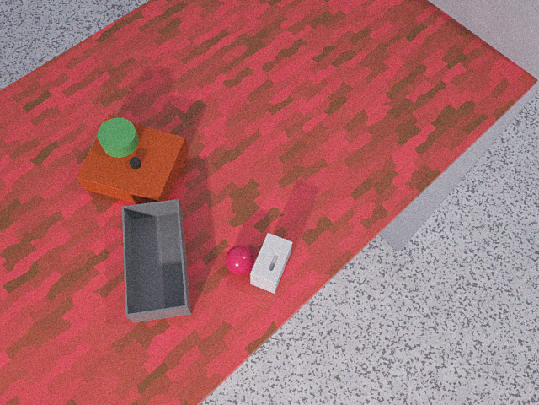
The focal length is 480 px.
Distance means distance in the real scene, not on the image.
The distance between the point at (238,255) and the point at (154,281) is 5 in.
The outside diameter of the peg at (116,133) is 2 in.
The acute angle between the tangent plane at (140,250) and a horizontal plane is 0°.
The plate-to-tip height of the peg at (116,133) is 1 in.
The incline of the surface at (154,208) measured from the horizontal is 90°.
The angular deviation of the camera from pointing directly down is 24°.
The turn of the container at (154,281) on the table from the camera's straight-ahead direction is 13°.
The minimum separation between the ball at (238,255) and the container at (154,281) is 2 in.
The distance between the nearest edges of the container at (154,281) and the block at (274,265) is 3 in.
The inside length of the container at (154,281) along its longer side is 6 in.
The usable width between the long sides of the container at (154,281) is 3 in.
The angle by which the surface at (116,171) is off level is 0°.
